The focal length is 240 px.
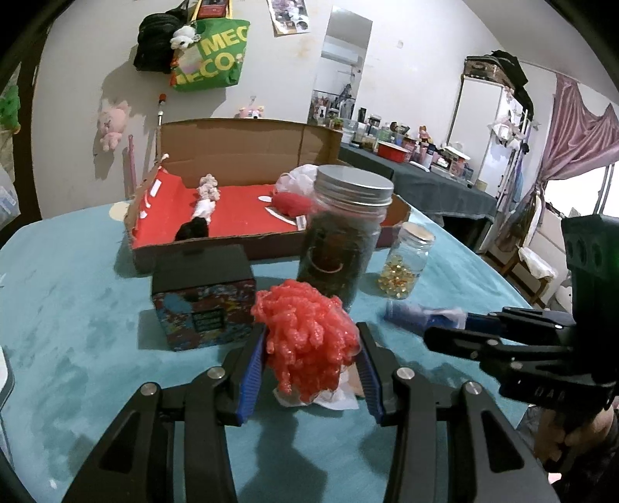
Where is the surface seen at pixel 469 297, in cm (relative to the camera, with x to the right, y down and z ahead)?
(22.6, 4.1, 27.9)

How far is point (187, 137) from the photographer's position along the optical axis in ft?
1.11

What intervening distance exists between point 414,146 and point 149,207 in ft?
4.45

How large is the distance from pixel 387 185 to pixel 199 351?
0.599 ft

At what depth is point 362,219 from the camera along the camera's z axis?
15.0 centimetres

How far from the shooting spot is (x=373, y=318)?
223 mm

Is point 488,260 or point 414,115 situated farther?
point 488,260

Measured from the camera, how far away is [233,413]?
2.51 inches

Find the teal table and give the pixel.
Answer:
(76, 309)

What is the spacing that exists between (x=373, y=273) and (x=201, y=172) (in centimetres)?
35.7

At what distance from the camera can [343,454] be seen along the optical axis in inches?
4.58

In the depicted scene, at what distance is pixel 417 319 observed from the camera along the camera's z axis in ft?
0.54

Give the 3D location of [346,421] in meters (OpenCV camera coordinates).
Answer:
(0.025, 0.104, 0.137)

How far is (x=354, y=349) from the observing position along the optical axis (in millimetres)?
102

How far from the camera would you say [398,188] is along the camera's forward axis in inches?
33.72

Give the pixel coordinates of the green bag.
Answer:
(212, 59)

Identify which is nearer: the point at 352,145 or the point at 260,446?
the point at 260,446

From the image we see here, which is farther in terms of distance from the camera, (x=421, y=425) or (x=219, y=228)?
(x=219, y=228)

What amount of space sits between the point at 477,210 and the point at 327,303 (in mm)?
1594
